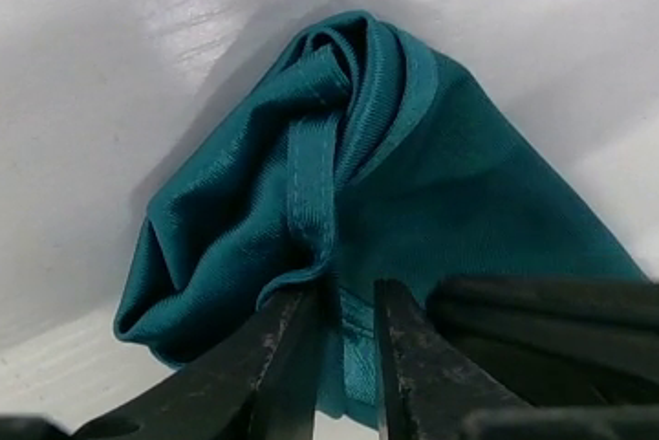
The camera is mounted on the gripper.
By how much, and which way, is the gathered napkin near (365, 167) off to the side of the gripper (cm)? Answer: right by 0.4 centimetres
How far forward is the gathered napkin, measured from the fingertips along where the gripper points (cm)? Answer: 1.6 centimetres
